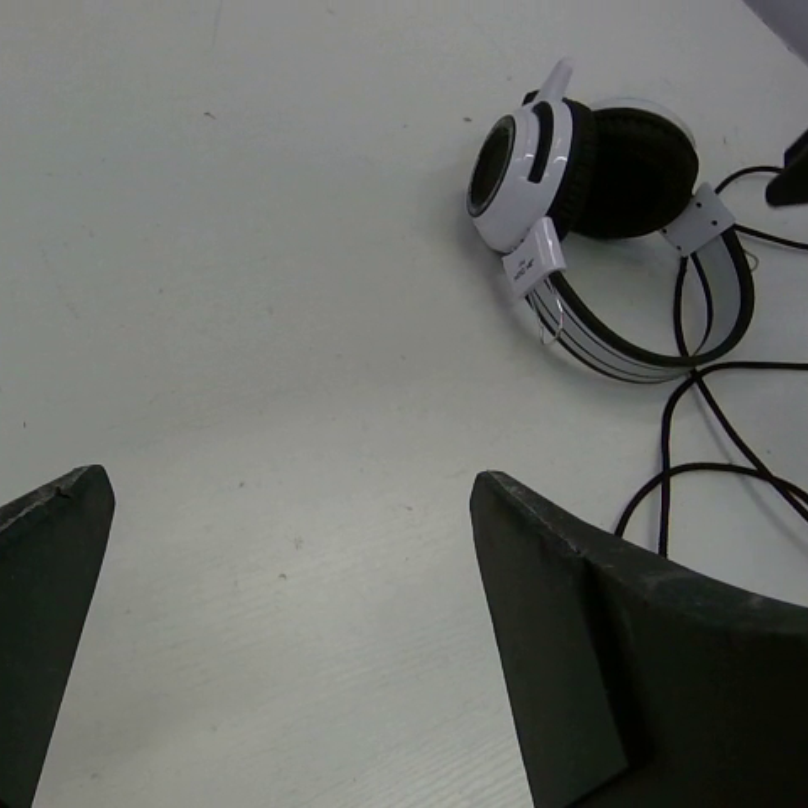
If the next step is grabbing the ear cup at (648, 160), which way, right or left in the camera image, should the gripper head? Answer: right
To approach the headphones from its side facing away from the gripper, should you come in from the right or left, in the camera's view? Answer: right
